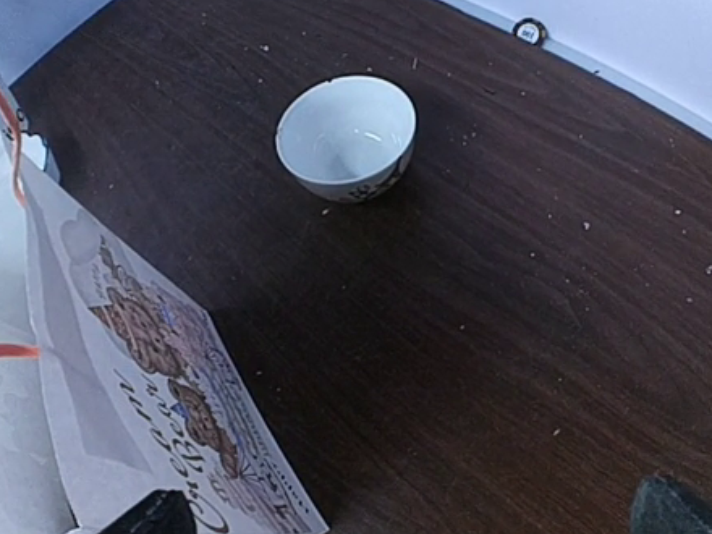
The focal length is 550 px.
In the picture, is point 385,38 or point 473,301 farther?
point 385,38

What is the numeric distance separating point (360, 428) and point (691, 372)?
252mm

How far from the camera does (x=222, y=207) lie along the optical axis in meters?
0.51

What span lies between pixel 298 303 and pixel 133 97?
0.36 metres

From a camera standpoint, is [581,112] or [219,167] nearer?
[581,112]

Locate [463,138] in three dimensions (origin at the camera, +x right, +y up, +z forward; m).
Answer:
(0.099, 0.118, 0.489)

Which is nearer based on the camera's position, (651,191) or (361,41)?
(651,191)

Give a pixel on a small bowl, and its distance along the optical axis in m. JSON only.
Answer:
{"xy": [345, 138], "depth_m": 0.489}

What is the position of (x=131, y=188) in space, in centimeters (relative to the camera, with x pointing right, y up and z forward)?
(-23.7, 7.9, 54.4)

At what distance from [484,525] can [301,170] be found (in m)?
0.31

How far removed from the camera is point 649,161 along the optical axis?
0.44 metres

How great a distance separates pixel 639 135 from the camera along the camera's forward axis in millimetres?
454

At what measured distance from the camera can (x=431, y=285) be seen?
43.1cm

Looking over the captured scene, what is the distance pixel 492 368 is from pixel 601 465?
108 mm

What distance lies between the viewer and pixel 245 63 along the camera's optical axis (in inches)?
23.55

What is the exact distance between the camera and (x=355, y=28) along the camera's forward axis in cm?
59.1

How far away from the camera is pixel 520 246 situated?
0.43 metres

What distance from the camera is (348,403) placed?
0.40 meters
